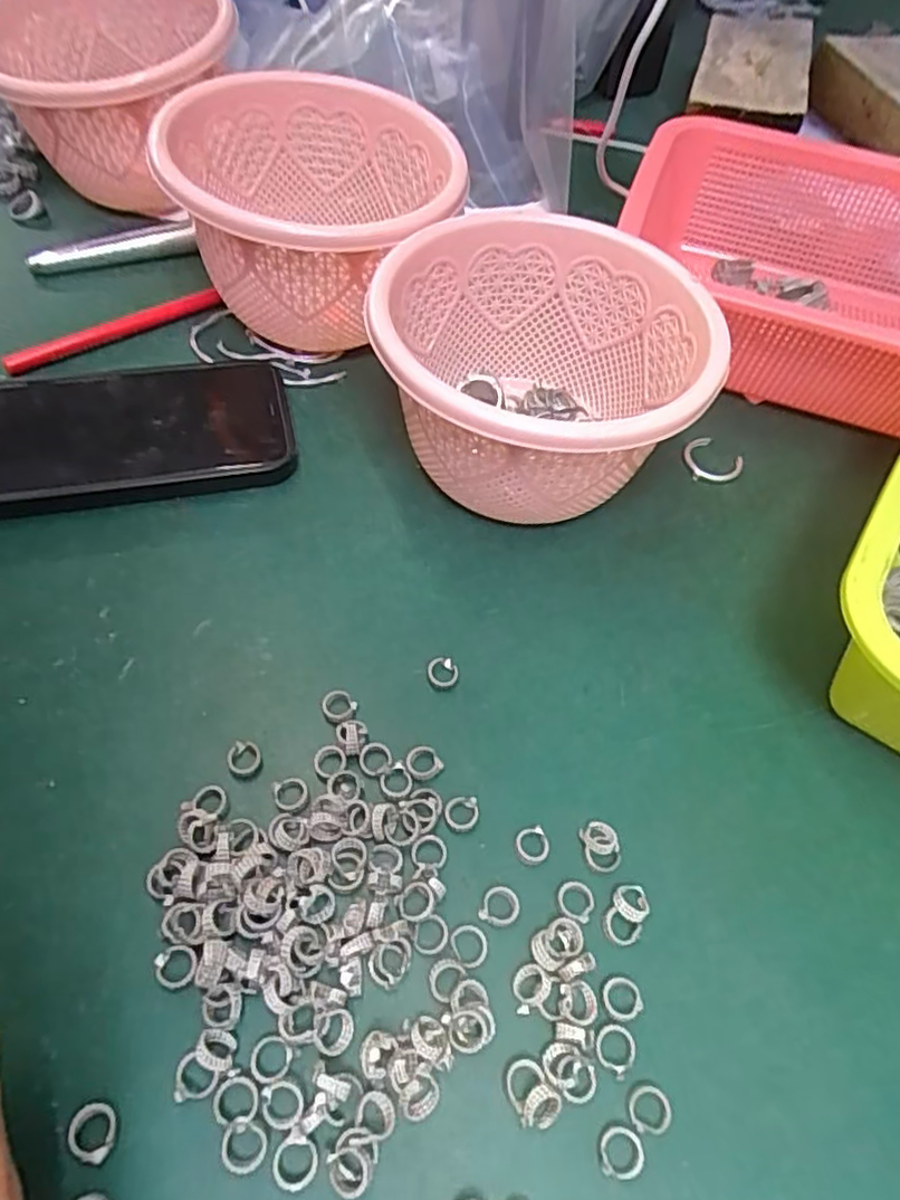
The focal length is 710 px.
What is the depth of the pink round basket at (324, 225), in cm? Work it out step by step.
Endpoints: (151, 171), (468, 171)
Physical span ≈ 16.8 cm
Apparent span = 468 - 151 = 317 px
Distance = focal length * physical span / apparent span = 710 * 16.8 / 317 = 37.6 cm
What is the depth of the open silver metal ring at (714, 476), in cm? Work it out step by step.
Endpoints: (682, 461), (743, 461)
Physical span ≈ 3.3 cm
Apparent span = 743 - 682 = 61 px
Distance = focal length * physical span / apparent span = 710 * 3.3 / 61 = 38.4 cm
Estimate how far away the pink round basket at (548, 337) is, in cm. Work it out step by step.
Endpoints: (370, 346), (731, 346)
Physical span ≈ 16.9 cm
Apparent span = 731 - 370 = 361 px
Distance = focal length * physical span / apparent span = 710 * 16.9 / 361 = 33.2 cm
